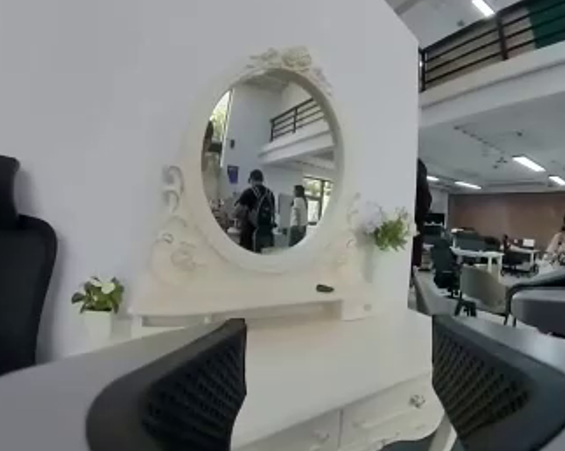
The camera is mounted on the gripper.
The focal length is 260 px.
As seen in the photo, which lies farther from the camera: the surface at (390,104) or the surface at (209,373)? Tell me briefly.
My answer is the surface at (390,104).
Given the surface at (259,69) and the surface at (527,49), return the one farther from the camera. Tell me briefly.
The surface at (527,49) lies farther out.
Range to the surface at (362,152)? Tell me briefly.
Around 36.2 in.
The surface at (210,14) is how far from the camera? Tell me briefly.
Roughly 25.6 in from the viewpoint.
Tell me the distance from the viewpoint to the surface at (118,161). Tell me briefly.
24.5 in.
